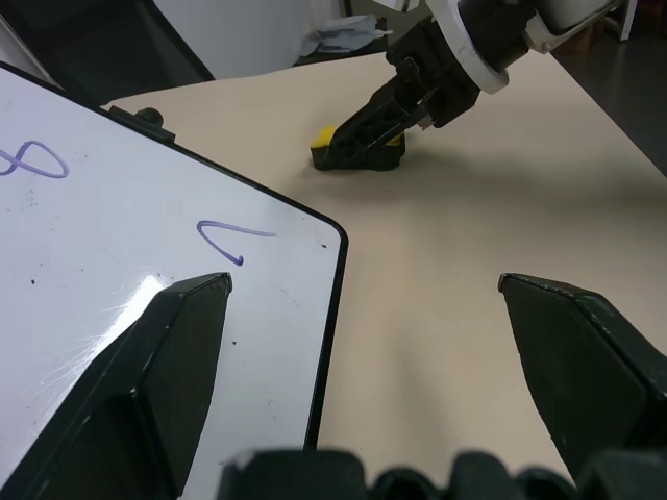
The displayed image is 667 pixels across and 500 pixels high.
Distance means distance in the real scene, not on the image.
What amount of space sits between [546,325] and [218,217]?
14.4 cm

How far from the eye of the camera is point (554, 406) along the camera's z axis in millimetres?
79

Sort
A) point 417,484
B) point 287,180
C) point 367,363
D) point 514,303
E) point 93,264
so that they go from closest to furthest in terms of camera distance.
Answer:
point 417,484
point 514,303
point 93,264
point 367,363
point 287,180

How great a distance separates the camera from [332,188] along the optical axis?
0.321 meters

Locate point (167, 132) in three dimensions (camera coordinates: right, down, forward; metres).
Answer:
(-0.078, -0.056, 0.194)

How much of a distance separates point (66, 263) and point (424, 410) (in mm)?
145

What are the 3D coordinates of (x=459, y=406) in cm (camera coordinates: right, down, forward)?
(5.2, 6.4, 16.9)

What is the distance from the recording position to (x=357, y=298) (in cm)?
22.9

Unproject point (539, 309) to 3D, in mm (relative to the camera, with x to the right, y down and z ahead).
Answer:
(43, 12, 85)

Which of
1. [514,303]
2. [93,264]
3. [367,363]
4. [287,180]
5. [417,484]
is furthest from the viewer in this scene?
[287,180]

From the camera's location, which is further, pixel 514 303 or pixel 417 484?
pixel 514 303

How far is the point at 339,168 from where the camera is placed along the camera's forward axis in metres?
0.328

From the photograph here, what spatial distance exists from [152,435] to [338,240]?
0.538ft

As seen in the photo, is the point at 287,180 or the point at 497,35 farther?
the point at 287,180

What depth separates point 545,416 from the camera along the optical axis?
0.082m

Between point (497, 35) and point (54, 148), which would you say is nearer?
point (54, 148)

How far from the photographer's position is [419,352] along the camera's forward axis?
19.4 centimetres

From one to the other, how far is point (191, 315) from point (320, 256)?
0.133 m

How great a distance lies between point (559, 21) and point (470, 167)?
10.9 centimetres

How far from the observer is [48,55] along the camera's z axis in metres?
0.834

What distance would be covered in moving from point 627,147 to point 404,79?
172mm

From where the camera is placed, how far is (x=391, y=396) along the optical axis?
0.590ft

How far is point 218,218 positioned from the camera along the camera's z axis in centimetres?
18.6
